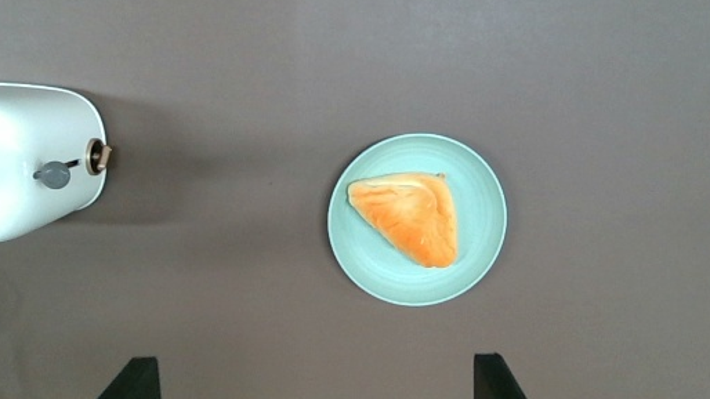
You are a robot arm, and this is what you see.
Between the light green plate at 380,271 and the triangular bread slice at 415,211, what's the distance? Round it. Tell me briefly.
0.09 m

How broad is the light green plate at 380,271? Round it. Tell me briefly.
0.20 m wide.

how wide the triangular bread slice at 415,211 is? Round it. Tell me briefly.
0.10 m or so.

